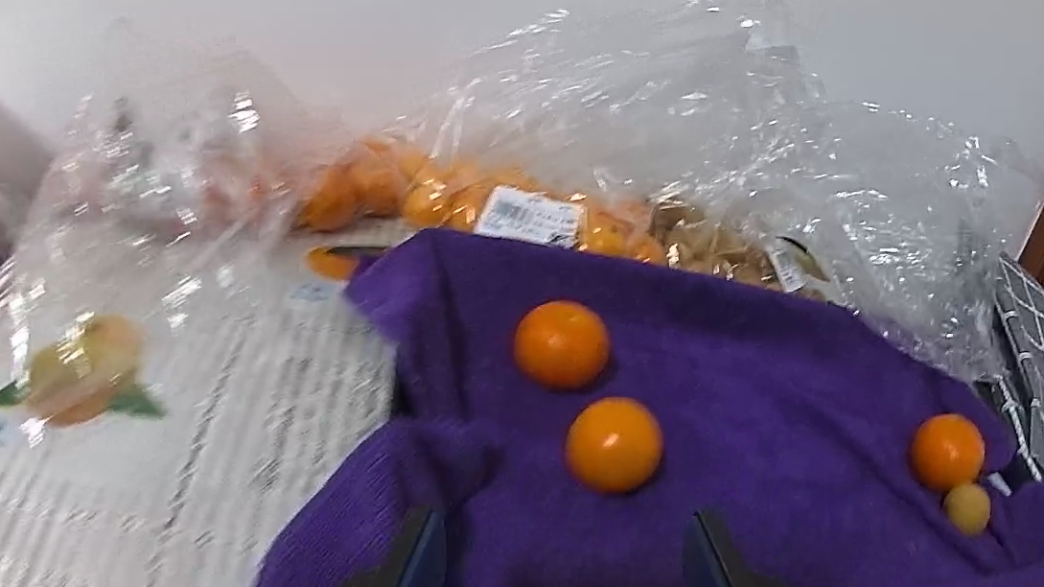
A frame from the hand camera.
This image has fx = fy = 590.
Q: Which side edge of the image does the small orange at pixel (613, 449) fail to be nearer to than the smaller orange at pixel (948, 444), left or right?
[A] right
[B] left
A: A
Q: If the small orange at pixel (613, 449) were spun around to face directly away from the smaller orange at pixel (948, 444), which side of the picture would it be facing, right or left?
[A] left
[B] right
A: A
